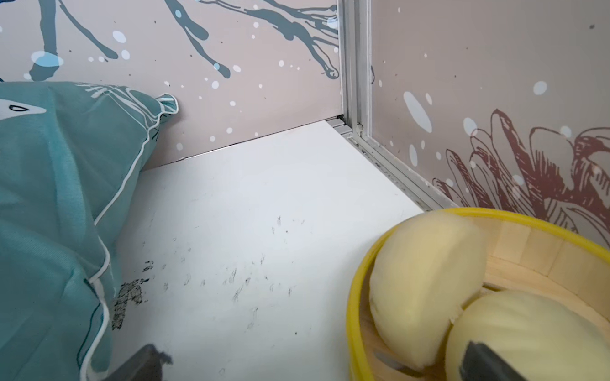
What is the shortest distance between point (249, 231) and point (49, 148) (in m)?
0.171

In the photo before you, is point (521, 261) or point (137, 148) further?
point (137, 148)

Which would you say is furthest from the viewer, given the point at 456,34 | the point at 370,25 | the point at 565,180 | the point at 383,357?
the point at 370,25

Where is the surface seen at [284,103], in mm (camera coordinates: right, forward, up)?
(-34, 507, 135)

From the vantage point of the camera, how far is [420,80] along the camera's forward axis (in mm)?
373

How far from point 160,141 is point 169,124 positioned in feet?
0.093

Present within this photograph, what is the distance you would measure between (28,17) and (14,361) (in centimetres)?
39.9

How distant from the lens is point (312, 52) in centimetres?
48.1

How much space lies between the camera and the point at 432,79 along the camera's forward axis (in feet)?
1.156

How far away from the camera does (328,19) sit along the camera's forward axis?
0.463m

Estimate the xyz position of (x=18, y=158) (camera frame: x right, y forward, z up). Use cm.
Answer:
(-18.3, 20.2, 1.9)

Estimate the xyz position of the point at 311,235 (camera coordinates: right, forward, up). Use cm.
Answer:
(0.7, 30.3, -4.1)

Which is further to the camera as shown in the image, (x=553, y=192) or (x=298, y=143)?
(x=298, y=143)

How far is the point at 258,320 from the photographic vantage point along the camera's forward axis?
0.779 feet

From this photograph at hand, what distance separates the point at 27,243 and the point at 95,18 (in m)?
0.336

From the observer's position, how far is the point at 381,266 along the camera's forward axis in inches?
6.29

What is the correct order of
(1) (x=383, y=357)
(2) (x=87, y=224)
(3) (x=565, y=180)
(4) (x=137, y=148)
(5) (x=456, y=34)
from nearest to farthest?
(1) (x=383, y=357) < (2) (x=87, y=224) < (3) (x=565, y=180) < (5) (x=456, y=34) < (4) (x=137, y=148)

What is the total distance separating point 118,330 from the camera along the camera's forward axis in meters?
0.245

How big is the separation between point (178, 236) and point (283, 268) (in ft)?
0.408

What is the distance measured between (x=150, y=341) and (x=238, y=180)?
0.663 feet

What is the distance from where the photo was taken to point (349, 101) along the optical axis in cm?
52.8

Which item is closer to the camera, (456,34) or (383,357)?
(383,357)

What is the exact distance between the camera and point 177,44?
423 mm
